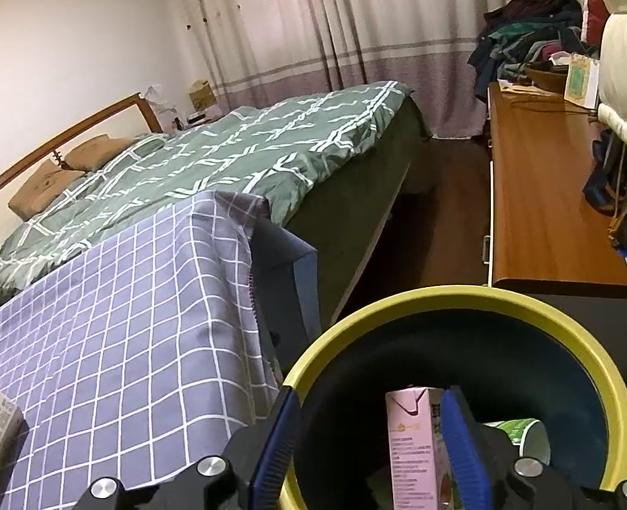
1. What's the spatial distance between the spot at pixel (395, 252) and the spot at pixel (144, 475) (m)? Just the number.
1.577
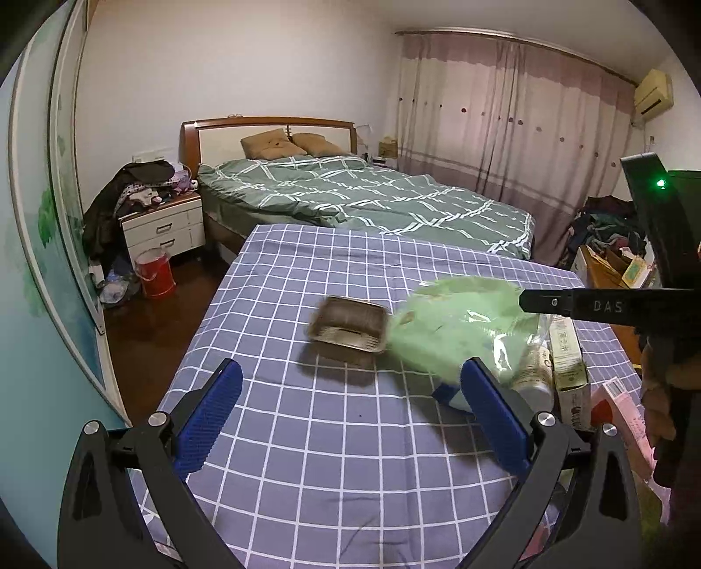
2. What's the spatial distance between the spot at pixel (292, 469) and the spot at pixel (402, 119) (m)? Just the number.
3.679
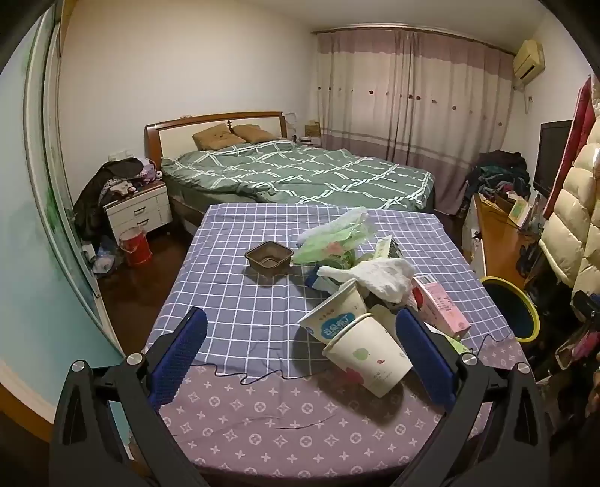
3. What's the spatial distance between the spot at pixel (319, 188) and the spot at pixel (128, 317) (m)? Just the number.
1.473
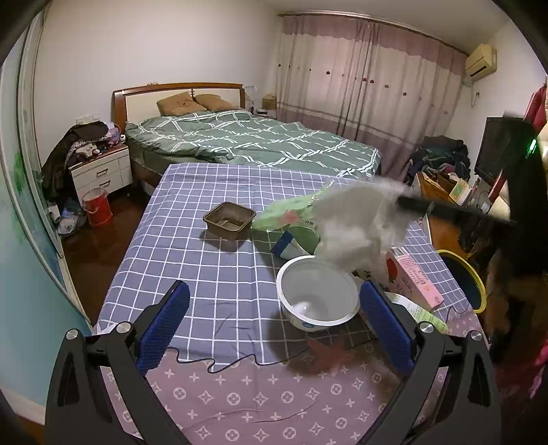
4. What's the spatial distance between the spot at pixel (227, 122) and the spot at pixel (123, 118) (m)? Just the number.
1.100
